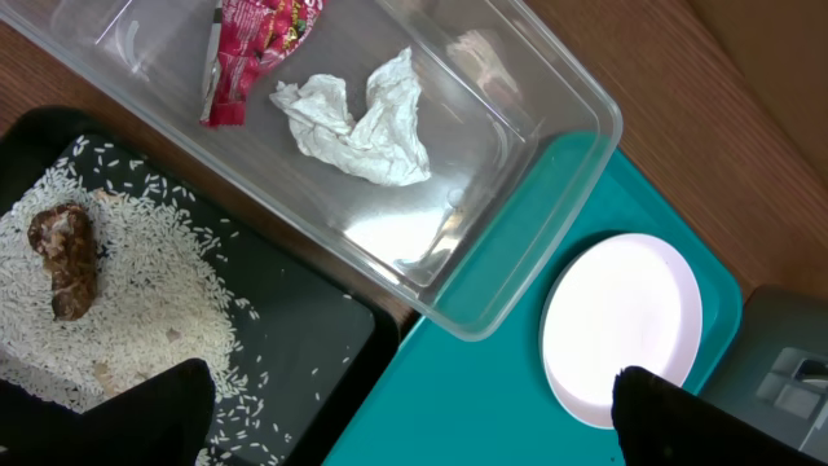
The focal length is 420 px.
up or down in the picture so the gripper points at the red wrapper near (263, 27)

For the fingers to point right at the red wrapper near (263, 27), the wrist-cam view says move up.

In the approach direction, what's the distance between the fingertips and the red wrapper near (263, 27)?

In the gripper's forward direction, the gap from the tips to the red wrapper near (263, 27) measures 9.4 inches.

You're trying to reach the red wrapper near (263, 27). Move left or right?

Relative to the end effector, the red wrapper near (263, 27) falls on the left.

Work out how far the black tray near (320, 328) is from the camera's viewpoint.

The camera sees the black tray near (320, 328) at a depth of 13.0 inches.

Is the black tray near (320, 328) sitting left or right of the fingertips?

To line up with the black tray near (320, 328), the gripper must shift left.

